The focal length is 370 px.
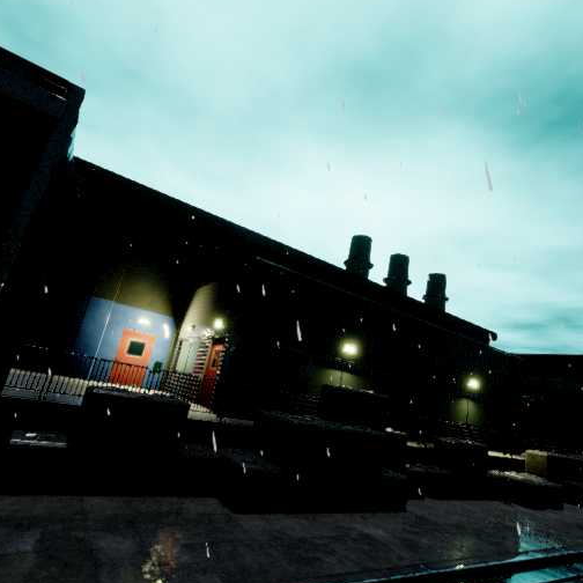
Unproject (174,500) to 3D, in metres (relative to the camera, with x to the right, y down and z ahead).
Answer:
(-2.32, 4.18, 7.59)

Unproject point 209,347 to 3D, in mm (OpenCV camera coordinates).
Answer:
(-3112, 2210, 14490)

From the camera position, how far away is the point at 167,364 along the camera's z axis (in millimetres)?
18169

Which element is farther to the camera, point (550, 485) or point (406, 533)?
point (550, 485)

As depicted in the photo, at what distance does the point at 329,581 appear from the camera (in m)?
5.27

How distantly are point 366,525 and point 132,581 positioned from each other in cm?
521

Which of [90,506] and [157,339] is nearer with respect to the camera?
[90,506]

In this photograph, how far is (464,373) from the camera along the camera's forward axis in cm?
1775

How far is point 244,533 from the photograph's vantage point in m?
6.51

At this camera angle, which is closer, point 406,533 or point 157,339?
point 406,533

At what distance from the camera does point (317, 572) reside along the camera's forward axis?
5548 mm

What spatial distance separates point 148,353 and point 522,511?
642 inches

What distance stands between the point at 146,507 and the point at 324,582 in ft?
11.7

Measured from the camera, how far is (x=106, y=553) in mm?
5095

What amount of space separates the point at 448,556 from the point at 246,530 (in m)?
3.88

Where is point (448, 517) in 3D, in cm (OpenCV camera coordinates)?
(422, 609, 987)

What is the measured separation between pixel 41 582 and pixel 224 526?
3.04 metres

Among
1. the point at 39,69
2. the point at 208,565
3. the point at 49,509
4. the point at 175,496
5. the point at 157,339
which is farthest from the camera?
the point at 157,339

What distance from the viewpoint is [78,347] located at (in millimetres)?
16374

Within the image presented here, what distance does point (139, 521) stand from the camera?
20.7 ft

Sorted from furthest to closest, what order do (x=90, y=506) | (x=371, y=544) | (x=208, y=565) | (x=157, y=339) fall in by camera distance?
(x=157, y=339) > (x=371, y=544) > (x=90, y=506) > (x=208, y=565)

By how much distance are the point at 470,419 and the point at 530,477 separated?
325cm

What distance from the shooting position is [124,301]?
17.7 metres
